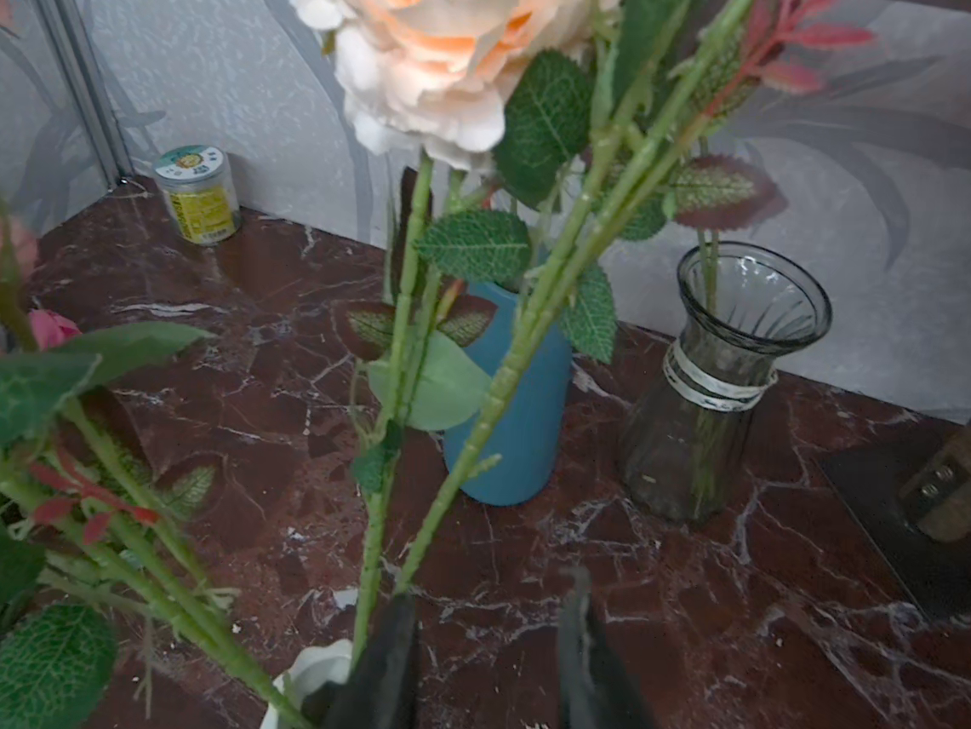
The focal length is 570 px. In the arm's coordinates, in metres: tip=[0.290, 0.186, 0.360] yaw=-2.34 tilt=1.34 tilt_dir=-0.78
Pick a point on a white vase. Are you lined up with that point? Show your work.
White vase: at (319, 667)
Spot straight below the gripper: below the picture
Offset right in the picture ≈ -0.065 m
Offset up in the picture ≈ 0.051 m
Picture right, in the arm's axes = (cos(yaw), sin(yaw)) = (cos(-2.34), sin(-2.34)) = (-0.696, -0.718)
Picture up, in the arm's axes = (-sin(yaw), cos(yaw)) = (0.718, -0.696)
Move = offset right × picture right + offset up × picture up = -0.065 × (-0.696, -0.718) + 0.051 × (0.718, -0.696) = (0.082, 0.011) m
Goal = tip + move = (0.290, 0.186) + (0.082, 0.011) = (0.372, 0.197) m
Distance to move = √(0.082² + 0.011²) = 0.083 m
Lined up (within 0.02 m)? 0.083 ≥ 0.02, so no
